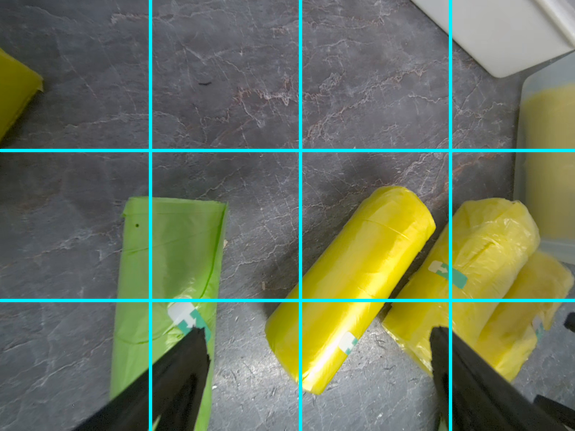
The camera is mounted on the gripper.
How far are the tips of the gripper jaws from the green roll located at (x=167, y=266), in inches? approximately 3.1 inches
